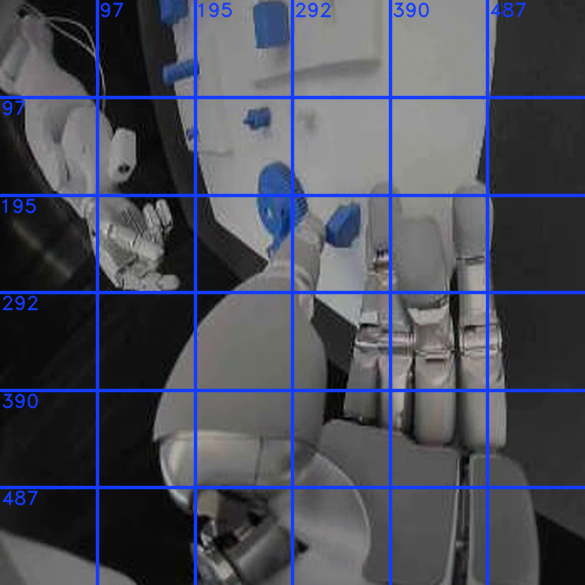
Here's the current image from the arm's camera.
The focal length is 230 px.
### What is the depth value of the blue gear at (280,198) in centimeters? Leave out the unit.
17.1

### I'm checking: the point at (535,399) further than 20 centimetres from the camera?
no

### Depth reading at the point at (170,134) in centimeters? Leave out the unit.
44.3

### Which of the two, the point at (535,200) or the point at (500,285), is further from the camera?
point at (500,285)

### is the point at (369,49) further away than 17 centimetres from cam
no

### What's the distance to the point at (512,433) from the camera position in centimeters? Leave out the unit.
10.4

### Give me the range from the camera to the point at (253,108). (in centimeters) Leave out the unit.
16.6

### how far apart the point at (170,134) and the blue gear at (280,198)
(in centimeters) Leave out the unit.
45.1

